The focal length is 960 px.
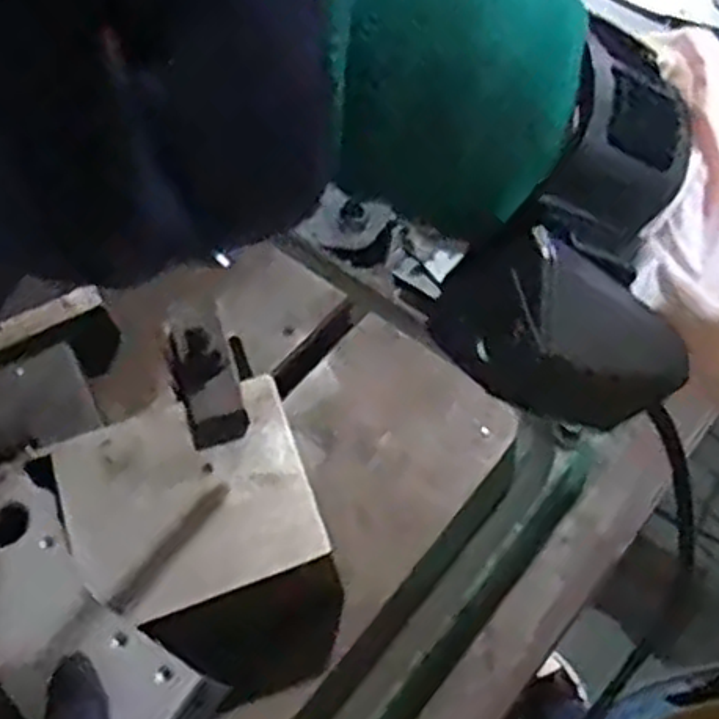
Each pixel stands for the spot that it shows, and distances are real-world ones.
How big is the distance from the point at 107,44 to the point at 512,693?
20.60 inches

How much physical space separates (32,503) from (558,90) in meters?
0.413

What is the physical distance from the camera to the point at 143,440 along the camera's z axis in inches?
22.06

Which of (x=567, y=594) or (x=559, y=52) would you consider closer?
(x=559, y=52)

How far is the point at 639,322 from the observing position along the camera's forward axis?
22.0 centimetres

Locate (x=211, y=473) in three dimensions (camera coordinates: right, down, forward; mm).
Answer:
(-79, 62, 541)

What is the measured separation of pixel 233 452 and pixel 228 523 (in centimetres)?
4.1

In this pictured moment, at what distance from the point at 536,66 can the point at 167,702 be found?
14.37 inches

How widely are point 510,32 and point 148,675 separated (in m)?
0.373

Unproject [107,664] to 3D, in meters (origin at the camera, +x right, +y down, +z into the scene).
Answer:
(-0.118, 0.144, 0.476)

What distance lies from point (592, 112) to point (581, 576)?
0.494 metres

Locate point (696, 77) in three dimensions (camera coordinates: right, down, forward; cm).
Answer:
(8.3, -7.0, 22.7)

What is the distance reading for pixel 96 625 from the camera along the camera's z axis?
48.5 cm

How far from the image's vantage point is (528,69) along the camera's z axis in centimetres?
19.9

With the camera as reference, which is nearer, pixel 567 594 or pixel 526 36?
pixel 526 36

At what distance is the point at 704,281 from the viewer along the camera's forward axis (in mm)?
234

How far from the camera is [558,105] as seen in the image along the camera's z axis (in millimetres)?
204

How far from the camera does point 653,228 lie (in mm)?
232

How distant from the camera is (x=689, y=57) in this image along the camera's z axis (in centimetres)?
23.0

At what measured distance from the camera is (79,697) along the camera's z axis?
1.545 ft
